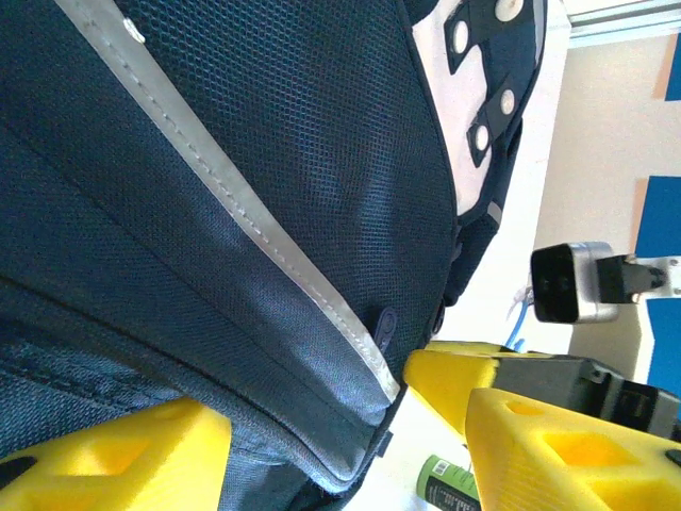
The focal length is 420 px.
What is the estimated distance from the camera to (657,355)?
0.609 meters

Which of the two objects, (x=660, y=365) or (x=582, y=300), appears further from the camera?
(x=660, y=365)

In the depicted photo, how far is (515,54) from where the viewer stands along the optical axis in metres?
0.247

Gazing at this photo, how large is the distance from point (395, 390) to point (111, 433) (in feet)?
0.420

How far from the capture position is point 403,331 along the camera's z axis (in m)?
0.181

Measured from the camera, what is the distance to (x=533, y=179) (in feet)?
1.979

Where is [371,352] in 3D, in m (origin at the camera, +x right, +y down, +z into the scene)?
(0.011, 0.038, 0.158)

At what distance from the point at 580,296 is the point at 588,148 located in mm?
583

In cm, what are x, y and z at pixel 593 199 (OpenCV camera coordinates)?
(40.5, -8.6, 66.8)

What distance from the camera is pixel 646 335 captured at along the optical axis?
0.632 feet

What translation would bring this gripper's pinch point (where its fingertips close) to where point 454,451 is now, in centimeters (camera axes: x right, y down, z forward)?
(14.2, 21.7, 43.3)

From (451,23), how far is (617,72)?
63.4 centimetres

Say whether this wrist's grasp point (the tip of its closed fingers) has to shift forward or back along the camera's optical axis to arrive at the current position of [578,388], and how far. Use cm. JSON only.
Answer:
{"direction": "forward", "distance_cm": 7.4}

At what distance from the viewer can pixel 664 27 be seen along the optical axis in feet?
2.019

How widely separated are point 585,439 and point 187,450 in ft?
0.223

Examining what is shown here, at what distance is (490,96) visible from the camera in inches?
9.28

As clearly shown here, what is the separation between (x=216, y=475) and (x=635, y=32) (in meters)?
0.825

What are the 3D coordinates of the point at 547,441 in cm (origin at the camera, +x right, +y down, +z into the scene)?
(3.4, 3.1, 6.9)

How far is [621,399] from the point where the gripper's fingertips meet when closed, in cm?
14.0

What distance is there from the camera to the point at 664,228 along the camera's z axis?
2.003 ft

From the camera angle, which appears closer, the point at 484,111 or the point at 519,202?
the point at 484,111

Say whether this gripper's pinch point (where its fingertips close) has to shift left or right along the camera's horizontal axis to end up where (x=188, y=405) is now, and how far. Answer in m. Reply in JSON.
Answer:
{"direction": "left", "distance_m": 0.032}

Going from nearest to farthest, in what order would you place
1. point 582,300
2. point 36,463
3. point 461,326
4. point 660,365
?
point 36,463 < point 582,300 < point 461,326 < point 660,365

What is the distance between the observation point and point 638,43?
0.641 meters

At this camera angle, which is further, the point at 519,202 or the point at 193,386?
the point at 519,202

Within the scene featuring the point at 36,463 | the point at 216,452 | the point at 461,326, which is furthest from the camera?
the point at 461,326

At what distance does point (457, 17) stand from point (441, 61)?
23mm
